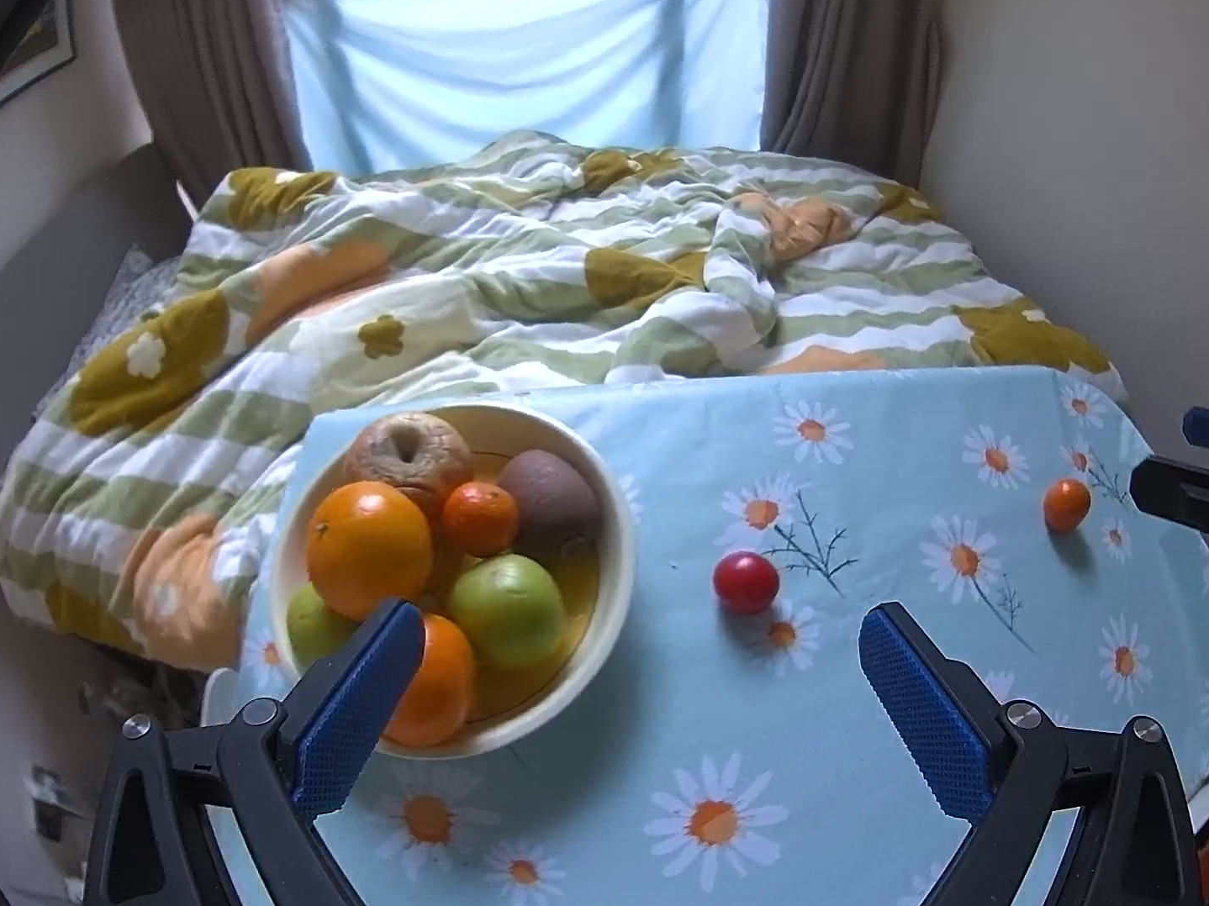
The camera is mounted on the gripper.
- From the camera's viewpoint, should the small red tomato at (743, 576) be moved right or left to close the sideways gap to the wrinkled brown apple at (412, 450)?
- Left
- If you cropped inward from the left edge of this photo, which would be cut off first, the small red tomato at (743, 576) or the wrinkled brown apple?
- The wrinkled brown apple
